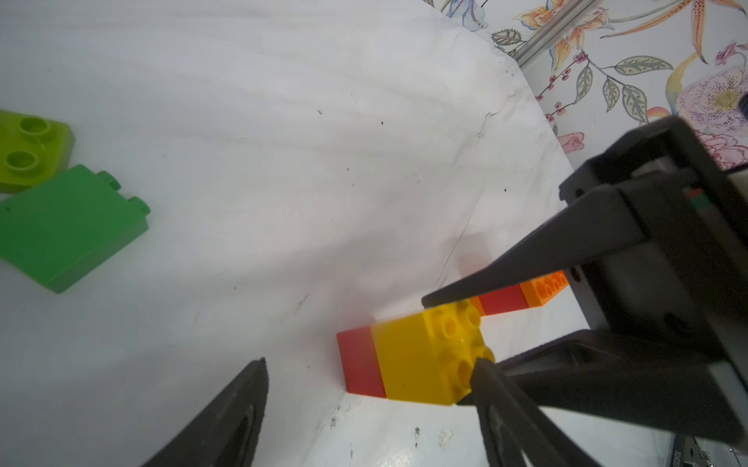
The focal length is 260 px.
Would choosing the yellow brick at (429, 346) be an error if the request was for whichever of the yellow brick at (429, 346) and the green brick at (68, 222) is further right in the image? no
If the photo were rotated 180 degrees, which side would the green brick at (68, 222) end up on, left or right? right
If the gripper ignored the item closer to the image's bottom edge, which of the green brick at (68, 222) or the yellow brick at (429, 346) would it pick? the green brick
